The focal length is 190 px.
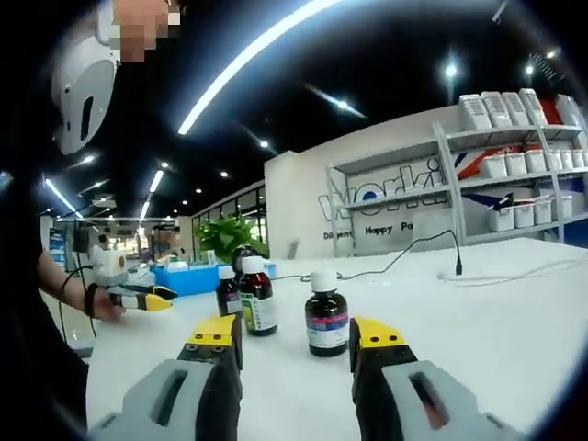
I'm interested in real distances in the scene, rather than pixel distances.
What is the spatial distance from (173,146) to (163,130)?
527 millimetres

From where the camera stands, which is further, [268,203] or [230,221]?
[268,203]

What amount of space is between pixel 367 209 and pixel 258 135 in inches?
83.67

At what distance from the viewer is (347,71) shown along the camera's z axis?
1.700 metres

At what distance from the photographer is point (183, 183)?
13.877 feet

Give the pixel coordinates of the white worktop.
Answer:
[514,303]

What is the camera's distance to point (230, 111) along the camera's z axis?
2.264 meters

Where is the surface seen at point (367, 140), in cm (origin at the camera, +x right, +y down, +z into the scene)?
(98.6, -130.9, 261.3)

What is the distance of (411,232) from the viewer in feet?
7.491

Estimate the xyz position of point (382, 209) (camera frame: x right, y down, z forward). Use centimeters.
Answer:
(111.9, -23.7, 255.6)

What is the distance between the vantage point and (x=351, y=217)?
9.314 ft

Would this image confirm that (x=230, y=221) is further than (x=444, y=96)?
No

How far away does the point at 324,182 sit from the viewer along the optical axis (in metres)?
3.138

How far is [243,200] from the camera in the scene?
500.5 cm

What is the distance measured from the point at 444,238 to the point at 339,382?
1.762m

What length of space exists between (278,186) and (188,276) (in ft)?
10.908

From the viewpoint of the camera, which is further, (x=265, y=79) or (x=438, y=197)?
(x=438, y=197)

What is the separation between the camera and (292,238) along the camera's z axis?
3478 mm
